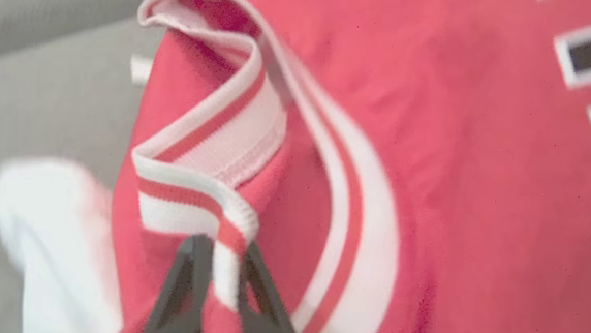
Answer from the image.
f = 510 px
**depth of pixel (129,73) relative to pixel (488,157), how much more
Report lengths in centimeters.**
13.8 centimetres

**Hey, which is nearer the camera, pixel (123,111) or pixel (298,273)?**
Pixel (298,273)

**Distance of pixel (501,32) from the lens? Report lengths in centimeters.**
13.1 centimetres

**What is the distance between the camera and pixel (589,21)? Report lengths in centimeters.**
12.4 centimetres

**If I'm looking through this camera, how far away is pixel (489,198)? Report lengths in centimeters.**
11.4 centimetres

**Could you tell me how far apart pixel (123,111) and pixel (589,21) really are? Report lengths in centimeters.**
17.5 centimetres

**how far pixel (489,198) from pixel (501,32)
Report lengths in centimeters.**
4.2 centimetres

